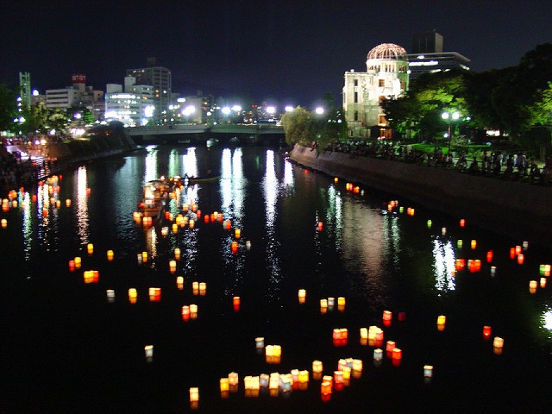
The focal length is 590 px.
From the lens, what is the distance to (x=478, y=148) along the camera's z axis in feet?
197

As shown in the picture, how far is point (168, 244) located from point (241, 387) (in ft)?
55.3

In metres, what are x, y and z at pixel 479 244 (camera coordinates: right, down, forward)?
(10.66, 1.97, 30.91)

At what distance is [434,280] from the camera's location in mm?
24422

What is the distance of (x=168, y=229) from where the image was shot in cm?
3538

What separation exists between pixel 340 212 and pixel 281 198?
830 centimetres

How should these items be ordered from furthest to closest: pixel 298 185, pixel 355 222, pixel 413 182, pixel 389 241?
pixel 298 185, pixel 413 182, pixel 355 222, pixel 389 241

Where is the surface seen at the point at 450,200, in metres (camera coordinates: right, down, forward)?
(11.91, -0.41, 40.34)

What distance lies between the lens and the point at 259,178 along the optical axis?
6581 cm

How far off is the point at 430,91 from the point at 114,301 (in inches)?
2311

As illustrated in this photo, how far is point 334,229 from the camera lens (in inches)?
1403

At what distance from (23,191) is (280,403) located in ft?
148

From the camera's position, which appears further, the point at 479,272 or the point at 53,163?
the point at 53,163

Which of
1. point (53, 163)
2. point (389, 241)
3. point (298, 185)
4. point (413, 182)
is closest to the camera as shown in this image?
point (389, 241)

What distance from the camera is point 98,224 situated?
121 ft

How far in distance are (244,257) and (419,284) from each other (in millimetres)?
8659

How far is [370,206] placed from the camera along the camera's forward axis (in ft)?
146

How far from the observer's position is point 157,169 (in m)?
78.2

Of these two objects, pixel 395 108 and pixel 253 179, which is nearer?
pixel 253 179

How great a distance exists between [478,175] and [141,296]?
2477 cm

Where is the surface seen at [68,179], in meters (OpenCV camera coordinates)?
(-22.84, -3.07, 65.12)

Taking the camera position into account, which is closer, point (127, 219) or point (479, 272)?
point (479, 272)

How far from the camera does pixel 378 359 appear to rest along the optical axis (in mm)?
16469
